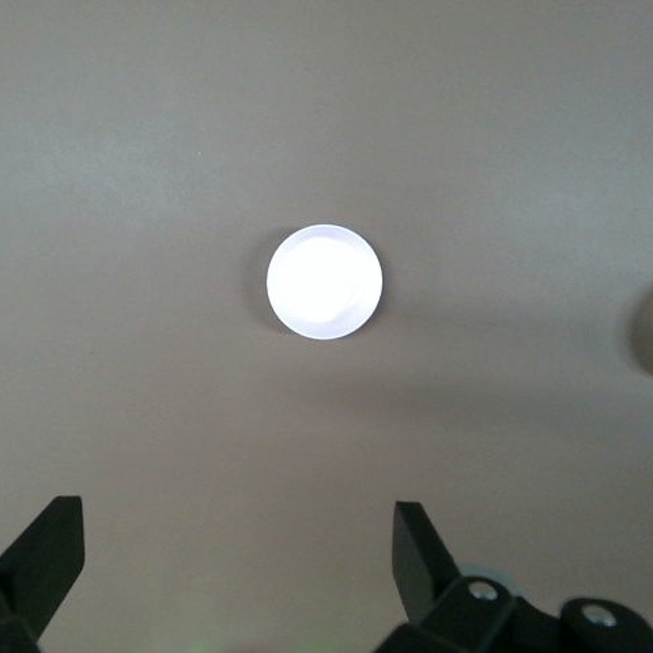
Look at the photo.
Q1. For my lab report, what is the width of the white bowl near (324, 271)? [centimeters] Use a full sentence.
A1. For the white bowl near (324, 271), the width is 12.2 cm.

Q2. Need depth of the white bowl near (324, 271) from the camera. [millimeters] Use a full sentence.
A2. In this image, the depth of the white bowl near (324, 271) is roughly 572 mm.

